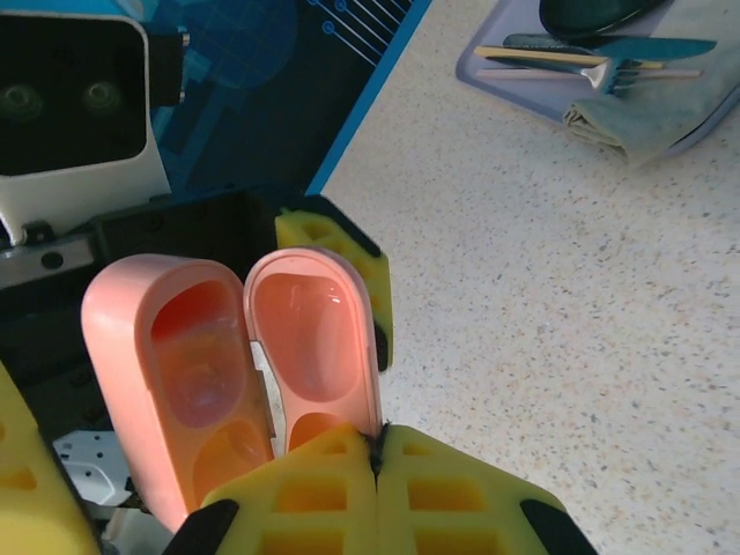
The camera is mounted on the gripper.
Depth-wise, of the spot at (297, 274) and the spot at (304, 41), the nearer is the spot at (297, 274).
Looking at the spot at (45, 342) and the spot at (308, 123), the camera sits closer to the spot at (45, 342).
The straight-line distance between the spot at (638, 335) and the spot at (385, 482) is 10.7 in.
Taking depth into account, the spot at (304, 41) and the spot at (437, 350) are 20.7 in apart.
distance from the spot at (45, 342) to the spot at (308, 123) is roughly 25.8 in
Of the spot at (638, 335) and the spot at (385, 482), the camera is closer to the spot at (385, 482).
